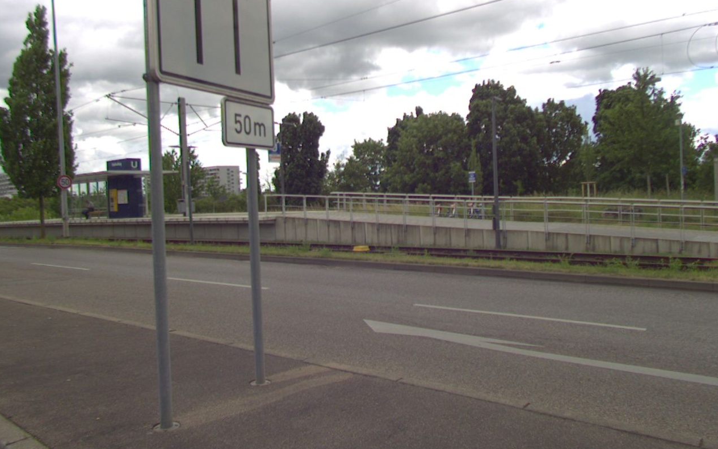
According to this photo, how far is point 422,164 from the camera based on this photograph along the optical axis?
4346 centimetres

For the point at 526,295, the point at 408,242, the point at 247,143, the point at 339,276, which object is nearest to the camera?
the point at 247,143

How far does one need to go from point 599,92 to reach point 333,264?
37785mm

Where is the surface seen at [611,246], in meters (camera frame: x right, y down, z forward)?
(7.12, 0.60, 16.12)

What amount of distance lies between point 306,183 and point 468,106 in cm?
2021

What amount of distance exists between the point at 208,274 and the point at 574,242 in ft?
34.6

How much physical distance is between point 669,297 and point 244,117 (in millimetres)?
7113

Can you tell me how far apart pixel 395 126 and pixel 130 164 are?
2483 cm

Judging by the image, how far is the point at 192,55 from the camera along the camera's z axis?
11.6 feet

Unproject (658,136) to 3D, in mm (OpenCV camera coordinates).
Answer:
(15743, -4504, 29710)

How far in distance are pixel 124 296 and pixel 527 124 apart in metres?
39.3

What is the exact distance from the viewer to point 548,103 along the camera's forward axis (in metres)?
47.9

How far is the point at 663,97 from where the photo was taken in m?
28.8

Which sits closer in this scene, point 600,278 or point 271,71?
point 271,71

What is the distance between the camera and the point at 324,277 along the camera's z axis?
11.3 m

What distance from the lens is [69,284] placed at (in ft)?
37.6

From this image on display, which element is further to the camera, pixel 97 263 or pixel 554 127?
pixel 554 127

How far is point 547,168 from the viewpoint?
45.8 metres

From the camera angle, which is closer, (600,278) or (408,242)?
(600,278)

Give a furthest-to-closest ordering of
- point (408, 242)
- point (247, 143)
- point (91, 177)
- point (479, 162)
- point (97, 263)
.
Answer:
point (479, 162) > point (91, 177) > point (408, 242) > point (97, 263) > point (247, 143)

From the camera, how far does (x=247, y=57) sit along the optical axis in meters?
4.11

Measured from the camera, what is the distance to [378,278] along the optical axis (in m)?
11.1

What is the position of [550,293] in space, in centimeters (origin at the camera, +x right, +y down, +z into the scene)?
(299, 104, 893)
